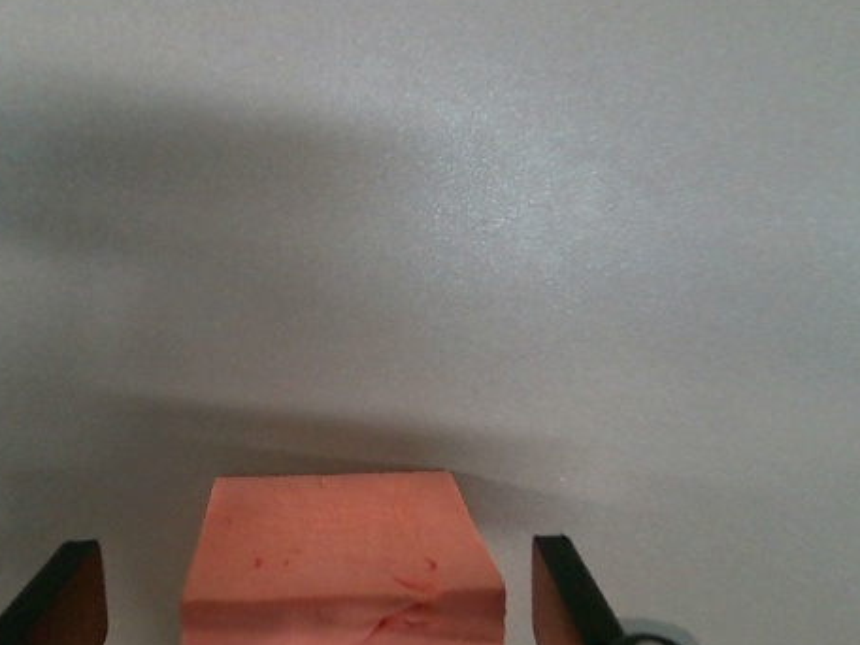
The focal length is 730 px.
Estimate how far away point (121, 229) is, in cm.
17.6
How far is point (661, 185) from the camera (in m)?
0.184
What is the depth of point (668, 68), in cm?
17.9
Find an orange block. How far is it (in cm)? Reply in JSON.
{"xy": [346, 608], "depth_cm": 13.4}
